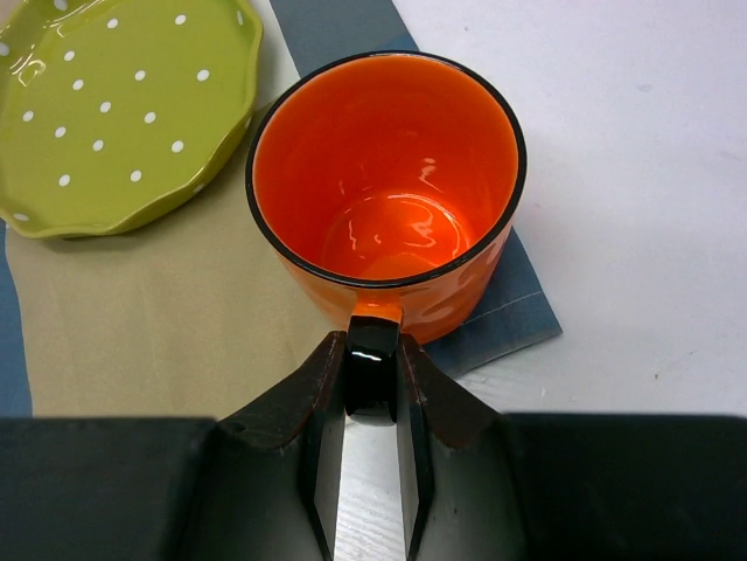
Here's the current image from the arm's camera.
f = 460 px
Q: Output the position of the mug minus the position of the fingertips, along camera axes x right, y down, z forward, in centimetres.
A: [0.8, -6.8, 3.8]
